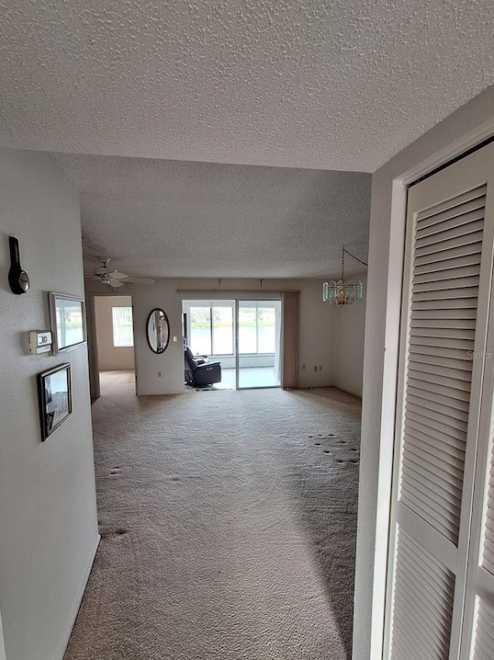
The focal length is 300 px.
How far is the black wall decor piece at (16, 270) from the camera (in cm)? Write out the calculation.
Opposite edges: (8, 236), (23, 294)
Actual size ≈ 21.3 cm
Size in the image = √((23 - 8)² + (294 - 236)²) = 60 px
Depth = focal length × actual size / size in the image = 300 × 21.3 / 60 = 106.5 cm
